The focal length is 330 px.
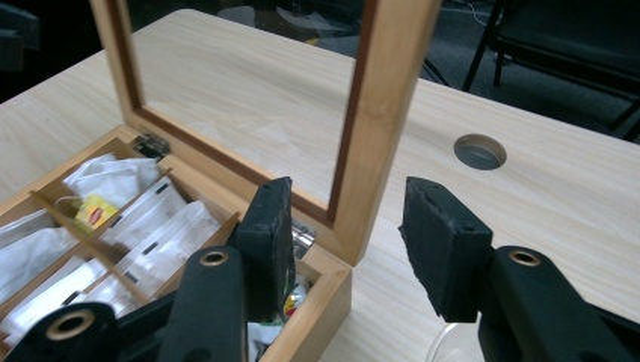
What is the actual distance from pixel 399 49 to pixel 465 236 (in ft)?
0.25

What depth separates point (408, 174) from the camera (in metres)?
0.32

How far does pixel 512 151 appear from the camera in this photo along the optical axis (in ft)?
1.07

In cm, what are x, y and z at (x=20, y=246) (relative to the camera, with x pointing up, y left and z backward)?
(-4.2, 19.1, -20.8)

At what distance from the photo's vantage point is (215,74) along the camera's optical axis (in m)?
0.44

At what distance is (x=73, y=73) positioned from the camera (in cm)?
46.8

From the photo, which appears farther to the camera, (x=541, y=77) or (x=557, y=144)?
(x=541, y=77)

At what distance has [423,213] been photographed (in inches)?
3.31

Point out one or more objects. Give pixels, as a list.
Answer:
- clear glass (453, 346)

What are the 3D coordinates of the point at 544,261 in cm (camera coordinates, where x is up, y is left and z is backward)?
(-1.6, -4.4, -6.4)

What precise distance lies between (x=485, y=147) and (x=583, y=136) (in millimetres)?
98

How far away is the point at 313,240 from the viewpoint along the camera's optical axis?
0.636ft

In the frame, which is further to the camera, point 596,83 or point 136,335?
point 596,83

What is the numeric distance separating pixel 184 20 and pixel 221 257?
0.59 meters

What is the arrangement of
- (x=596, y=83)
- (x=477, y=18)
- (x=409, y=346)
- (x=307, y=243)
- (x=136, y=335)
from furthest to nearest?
1. (x=477, y=18)
2. (x=596, y=83)
3. (x=409, y=346)
4. (x=307, y=243)
5. (x=136, y=335)

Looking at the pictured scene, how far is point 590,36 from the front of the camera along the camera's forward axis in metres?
0.80

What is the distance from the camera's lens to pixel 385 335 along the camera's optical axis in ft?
0.75

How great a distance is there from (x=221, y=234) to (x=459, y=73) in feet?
4.89
